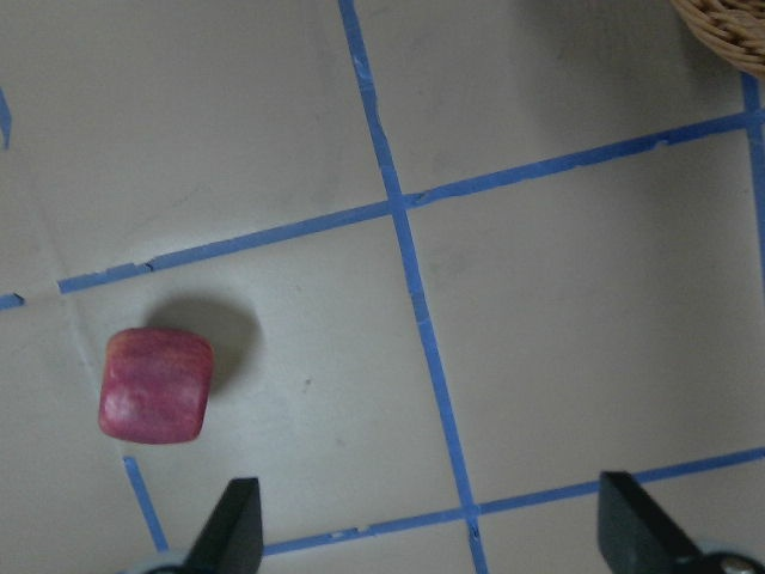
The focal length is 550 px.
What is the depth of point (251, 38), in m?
0.355
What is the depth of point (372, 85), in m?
0.359
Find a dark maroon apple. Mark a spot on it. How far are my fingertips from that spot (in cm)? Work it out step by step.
Where the fingertips would meet: at (427, 491), depth ≈ 16.0 cm
Dark maroon apple: at (158, 370), depth ≈ 36.6 cm
Forward = object depth - fingertip depth = 36.6 - 16.0 = 20.6 cm
Right of the fingertips ≈ -16.4 cm
Down from the fingertips ≈ -0.2 cm
Distance = √(forward² + right² + down²) = √(20.6² + (-16.4)² + (-0.2)²) = 26.3 cm
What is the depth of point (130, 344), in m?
0.371
